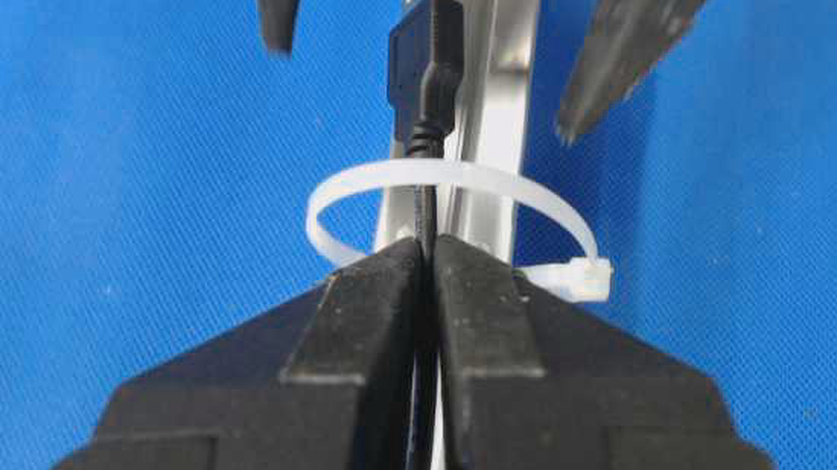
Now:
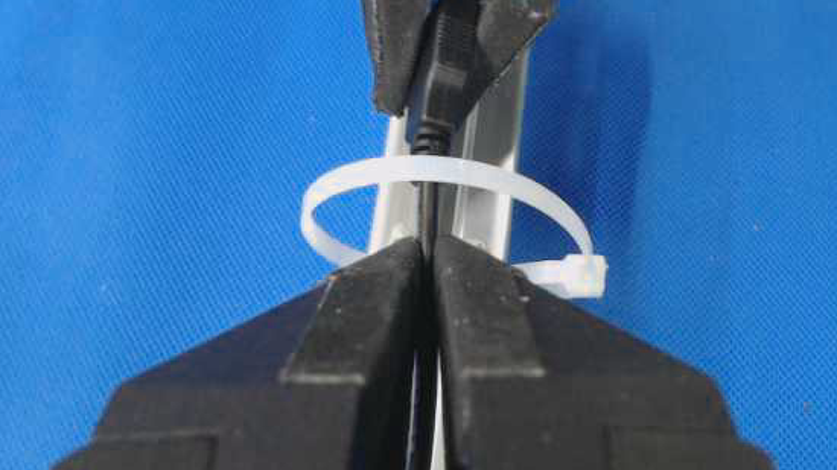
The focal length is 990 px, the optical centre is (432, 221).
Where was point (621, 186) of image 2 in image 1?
[626, 188]
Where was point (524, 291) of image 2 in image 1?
on the gripper
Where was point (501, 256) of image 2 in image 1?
[505, 258]
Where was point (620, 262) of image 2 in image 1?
[624, 265]
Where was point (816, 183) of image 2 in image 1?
[821, 185]
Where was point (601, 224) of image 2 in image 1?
[606, 227]
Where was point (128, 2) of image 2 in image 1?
[132, 3]
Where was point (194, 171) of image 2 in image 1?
[198, 172]
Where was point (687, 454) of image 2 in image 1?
on the gripper
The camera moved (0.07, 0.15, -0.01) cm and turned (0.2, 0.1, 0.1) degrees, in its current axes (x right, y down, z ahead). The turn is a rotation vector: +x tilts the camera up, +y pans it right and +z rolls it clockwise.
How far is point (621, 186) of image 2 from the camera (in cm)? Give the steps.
Same point in image 1: (626, 188)
Lens distortion: small
Corrected for the turn = (626, 188) rotated by (-0.2, -0.1, -0.1) degrees = (624, 191)
Parallax in y = 191 - 186 = 5 px, too small to triangulate
Depth by eye ≈ 24.8 cm
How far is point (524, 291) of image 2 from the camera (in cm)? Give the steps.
Same point in image 1: it moves with the camera, so can't triangulate
Depth by eye ≈ 12.2 cm
